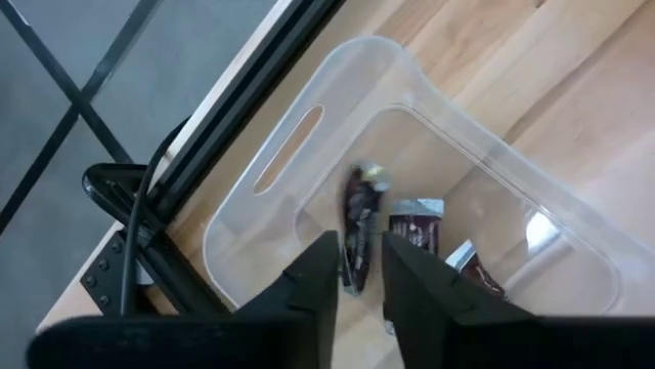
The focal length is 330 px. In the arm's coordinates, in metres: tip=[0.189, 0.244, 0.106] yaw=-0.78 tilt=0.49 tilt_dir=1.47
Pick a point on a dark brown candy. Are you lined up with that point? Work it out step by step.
Dark brown candy: pixel (357, 221)
Where the gripper would land: (398, 223)
Offset right in the picture ≈ -0.022 m
Offset up in the picture ≈ 0.001 m
Picture right, in the arm's axes = (cos(yaw), sin(yaw)) = (cos(-0.78), sin(-0.78)) = (0.711, -0.703)
Picture up, in the arm's axes = (-sin(yaw), cos(yaw)) = (0.703, 0.711)
Move = offset right × picture right + offset up × picture up = -0.022 × (0.711, -0.703) + 0.001 × (0.703, 0.711) = (-0.015, 0.016) m
New position = tip + move = (0.189, 0.244) + (-0.015, 0.016) = (0.174, 0.260) m
Length of the move = √((-0.015)² + 0.016²) = 0.022 m
Lined up (within 0.02 m)? 0.022 ≥ 0.02, so no
